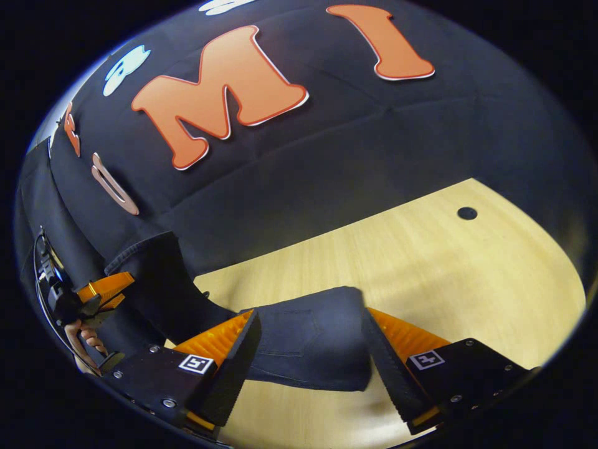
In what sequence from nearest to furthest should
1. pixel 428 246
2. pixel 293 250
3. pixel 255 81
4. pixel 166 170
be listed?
pixel 255 81 → pixel 428 246 → pixel 166 170 → pixel 293 250

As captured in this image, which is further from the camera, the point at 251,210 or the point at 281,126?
the point at 251,210

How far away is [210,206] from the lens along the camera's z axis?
1.691 ft

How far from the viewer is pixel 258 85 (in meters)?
0.30

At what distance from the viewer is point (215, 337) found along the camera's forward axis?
0.323 feet

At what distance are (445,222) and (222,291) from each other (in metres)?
0.69

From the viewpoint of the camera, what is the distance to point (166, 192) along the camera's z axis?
48.5 cm

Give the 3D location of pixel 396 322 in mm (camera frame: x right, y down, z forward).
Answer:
(65, 74, 107)

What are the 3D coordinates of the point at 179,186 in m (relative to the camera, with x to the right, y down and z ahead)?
(-0.329, -0.119, 0.471)

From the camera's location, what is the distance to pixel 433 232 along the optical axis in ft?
1.23

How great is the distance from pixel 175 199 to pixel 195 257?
294mm

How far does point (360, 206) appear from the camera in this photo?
51.0cm

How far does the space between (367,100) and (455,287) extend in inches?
17.38

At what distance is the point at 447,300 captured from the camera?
24.4 centimetres

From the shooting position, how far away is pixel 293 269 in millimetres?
516

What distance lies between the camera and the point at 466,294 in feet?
0.75

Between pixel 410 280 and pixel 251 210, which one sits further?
pixel 251 210

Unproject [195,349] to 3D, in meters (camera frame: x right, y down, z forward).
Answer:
(-0.060, 0.080, 0.081)

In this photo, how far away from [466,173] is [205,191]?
0.73 metres

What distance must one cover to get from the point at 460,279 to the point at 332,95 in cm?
46.6

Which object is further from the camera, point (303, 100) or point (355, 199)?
point (355, 199)

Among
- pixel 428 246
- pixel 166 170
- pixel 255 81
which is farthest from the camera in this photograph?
pixel 166 170

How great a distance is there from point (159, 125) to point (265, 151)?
0.29 metres
